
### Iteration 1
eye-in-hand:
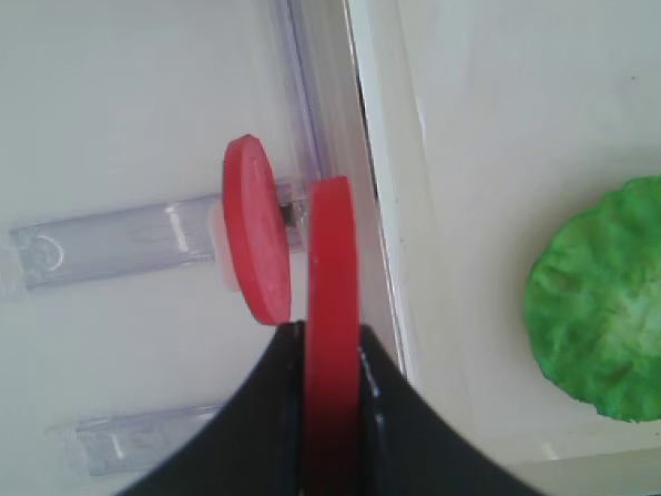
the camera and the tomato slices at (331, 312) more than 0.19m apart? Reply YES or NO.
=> NO.

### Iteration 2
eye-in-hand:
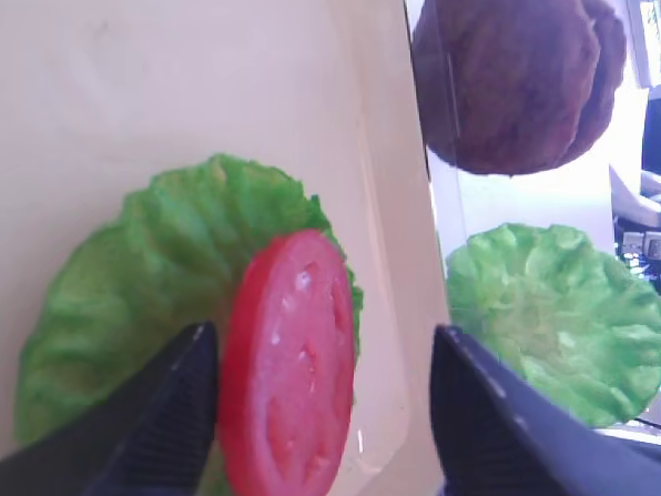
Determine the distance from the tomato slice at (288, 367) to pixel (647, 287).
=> 0.210m.
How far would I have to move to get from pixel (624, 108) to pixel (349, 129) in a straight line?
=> 0.989m.
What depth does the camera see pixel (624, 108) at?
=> 1.035m.
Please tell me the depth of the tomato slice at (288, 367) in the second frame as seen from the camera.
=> 0.132m.
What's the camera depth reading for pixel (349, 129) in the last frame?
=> 0.240m.
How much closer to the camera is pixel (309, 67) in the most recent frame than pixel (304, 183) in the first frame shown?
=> 0.043m.
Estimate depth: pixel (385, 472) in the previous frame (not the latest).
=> 0.067m.
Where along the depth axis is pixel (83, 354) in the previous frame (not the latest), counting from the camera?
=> 0.294m.
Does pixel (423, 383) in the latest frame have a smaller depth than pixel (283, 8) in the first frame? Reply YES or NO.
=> NO.
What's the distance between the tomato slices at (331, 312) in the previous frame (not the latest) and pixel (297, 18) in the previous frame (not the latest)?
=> 0.188m.
